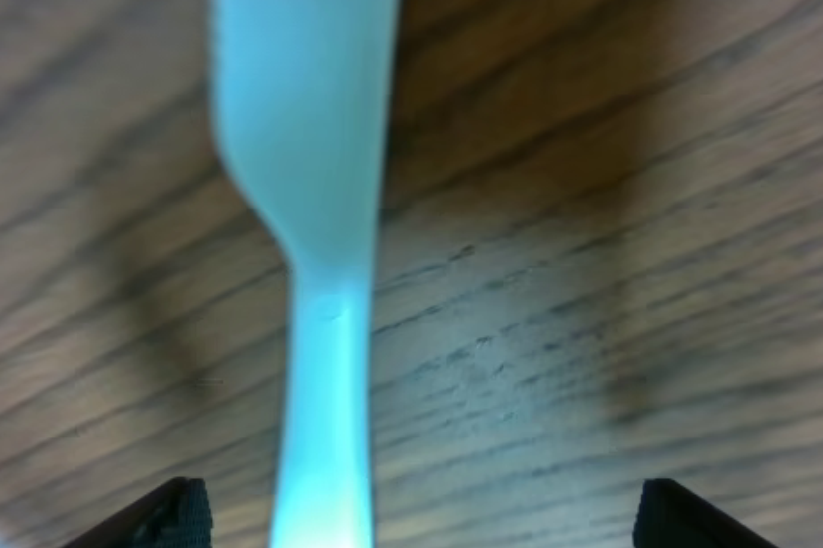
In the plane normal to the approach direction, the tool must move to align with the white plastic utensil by 1 in to the left and 3 in up.
